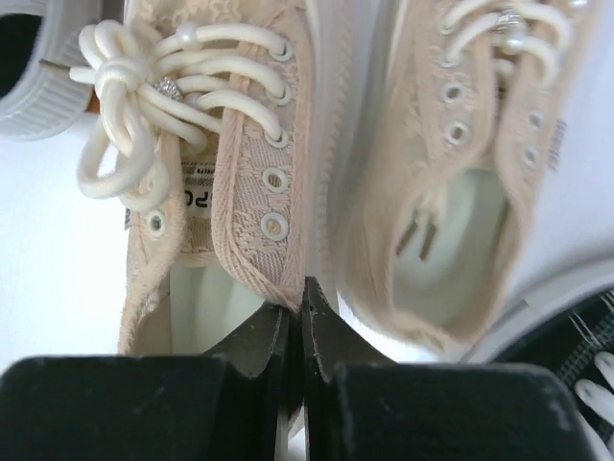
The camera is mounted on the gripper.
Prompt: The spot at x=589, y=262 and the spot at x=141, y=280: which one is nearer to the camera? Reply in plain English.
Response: The closer one is the spot at x=141, y=280.

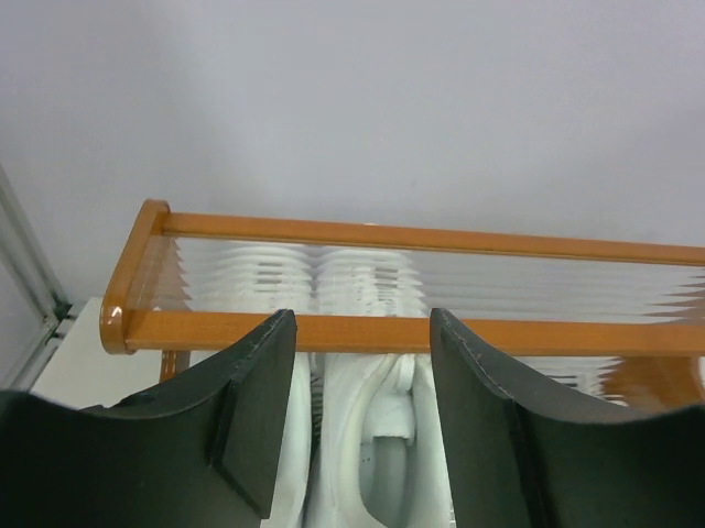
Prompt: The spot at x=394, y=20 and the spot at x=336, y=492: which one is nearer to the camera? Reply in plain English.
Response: The closer one is the spot at x=336, y=492.

